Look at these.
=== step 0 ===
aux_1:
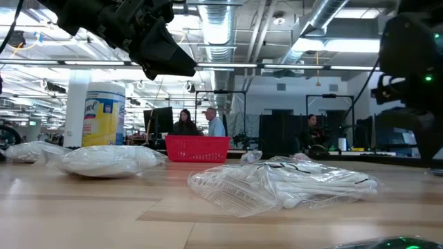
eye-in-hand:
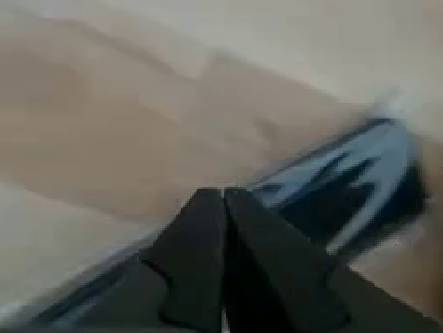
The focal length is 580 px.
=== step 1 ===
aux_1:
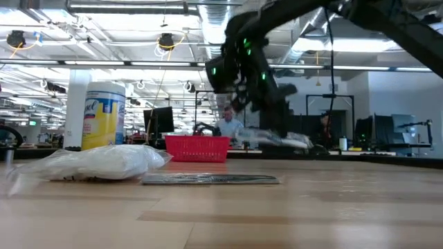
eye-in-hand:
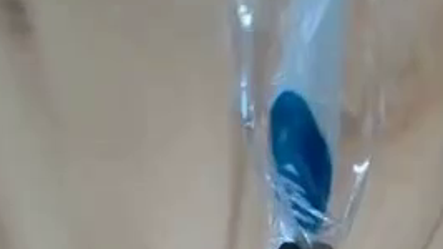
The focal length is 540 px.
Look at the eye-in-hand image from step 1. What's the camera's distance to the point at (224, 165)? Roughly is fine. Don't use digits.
sixteen centimetres
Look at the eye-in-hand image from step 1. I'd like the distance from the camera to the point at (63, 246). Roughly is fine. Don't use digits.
eighteen centimetres
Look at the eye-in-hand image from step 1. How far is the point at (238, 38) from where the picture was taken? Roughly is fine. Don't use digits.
thirteen centimetres
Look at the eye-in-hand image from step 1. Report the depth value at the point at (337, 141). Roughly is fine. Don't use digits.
fifteen centimetres
